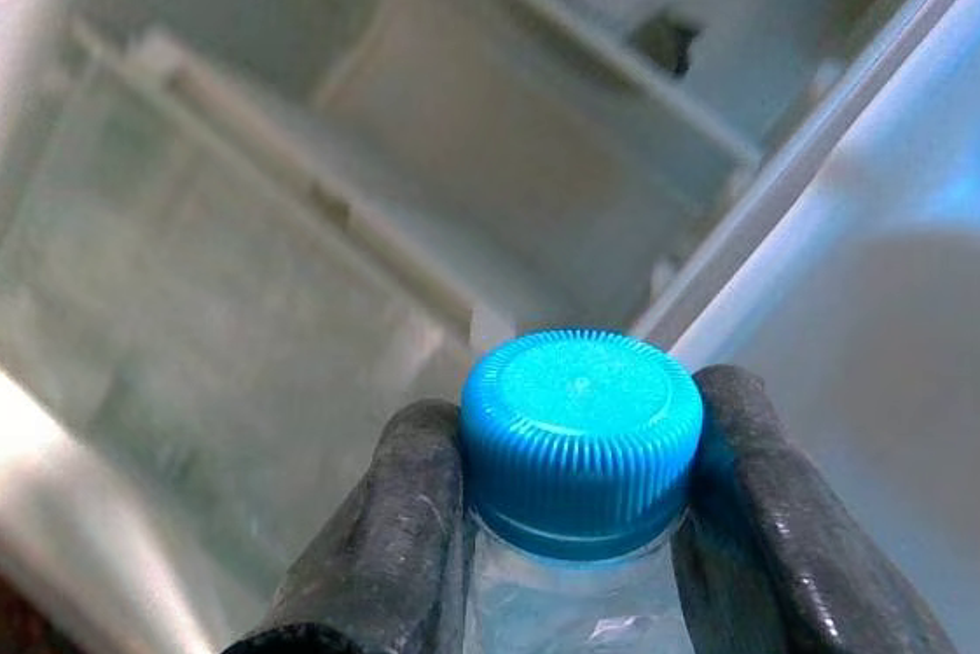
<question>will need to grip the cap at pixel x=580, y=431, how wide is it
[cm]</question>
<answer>2.7 cm.</answer>
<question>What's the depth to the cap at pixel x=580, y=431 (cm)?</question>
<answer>7.8 cm.</answer>
